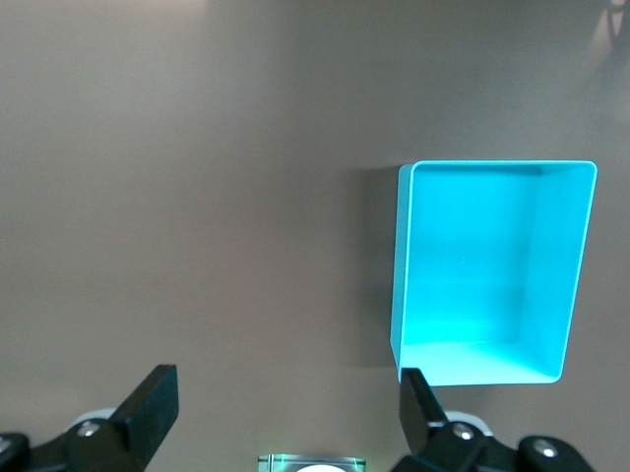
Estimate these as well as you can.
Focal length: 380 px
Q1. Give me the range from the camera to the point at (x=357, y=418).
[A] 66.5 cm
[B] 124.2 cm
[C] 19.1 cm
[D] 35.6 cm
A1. A

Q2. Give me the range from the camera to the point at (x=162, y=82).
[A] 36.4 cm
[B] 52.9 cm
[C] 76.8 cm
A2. B

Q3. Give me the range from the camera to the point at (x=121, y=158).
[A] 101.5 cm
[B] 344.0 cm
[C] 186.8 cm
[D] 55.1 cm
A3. D

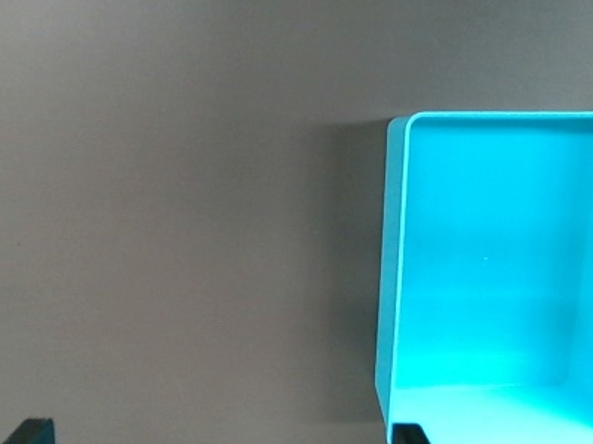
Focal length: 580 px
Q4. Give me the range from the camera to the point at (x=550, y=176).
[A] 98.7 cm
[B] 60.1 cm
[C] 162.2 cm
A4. B

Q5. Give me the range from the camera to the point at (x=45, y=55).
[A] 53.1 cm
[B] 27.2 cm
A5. A

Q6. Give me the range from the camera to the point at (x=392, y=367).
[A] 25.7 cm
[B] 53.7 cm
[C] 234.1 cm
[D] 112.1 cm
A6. B

